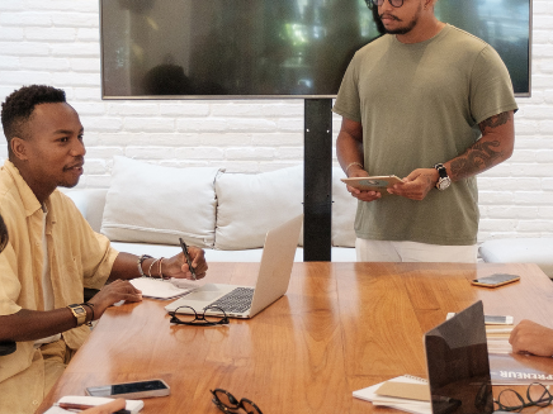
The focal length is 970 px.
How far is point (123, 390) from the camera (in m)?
1.89
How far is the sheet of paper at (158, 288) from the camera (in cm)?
269.7
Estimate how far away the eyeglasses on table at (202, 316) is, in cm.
240.6
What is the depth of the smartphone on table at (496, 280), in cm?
278.7
